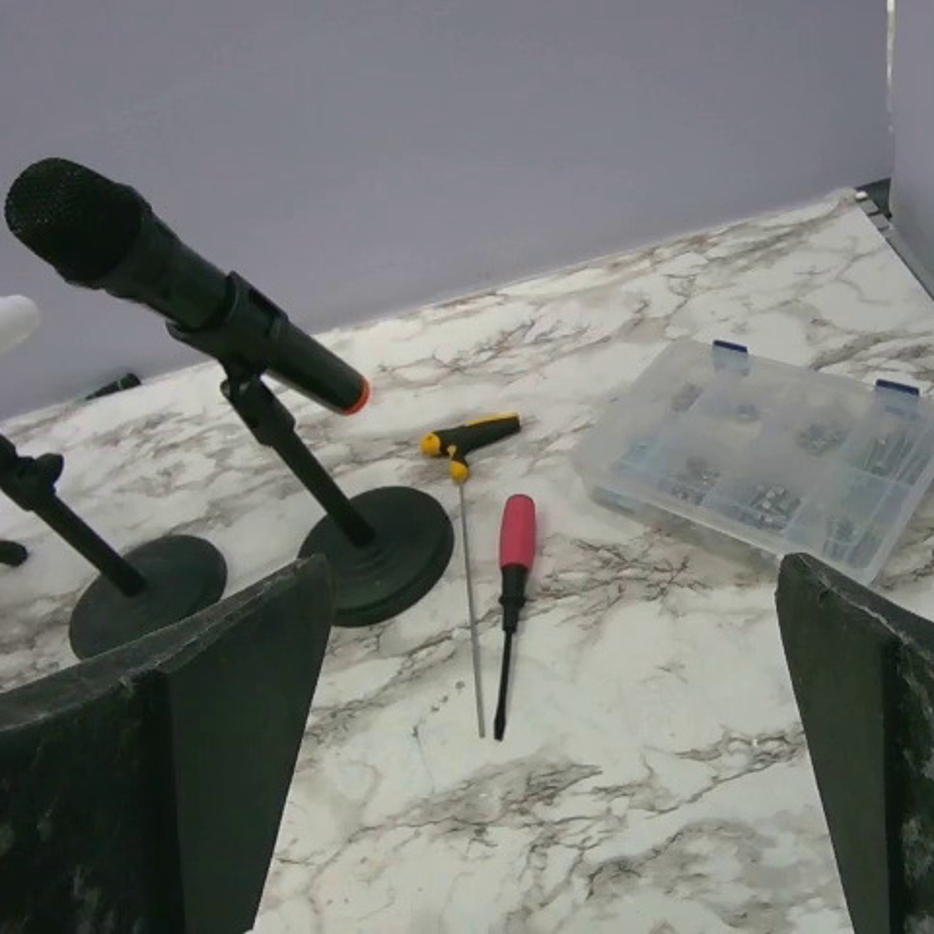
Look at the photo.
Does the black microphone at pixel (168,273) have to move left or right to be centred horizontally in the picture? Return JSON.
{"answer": "right"}
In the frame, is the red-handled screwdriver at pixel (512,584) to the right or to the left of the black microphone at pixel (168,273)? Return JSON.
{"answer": "right"}
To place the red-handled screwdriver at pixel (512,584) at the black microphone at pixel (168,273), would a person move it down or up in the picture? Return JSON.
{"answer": "up"}
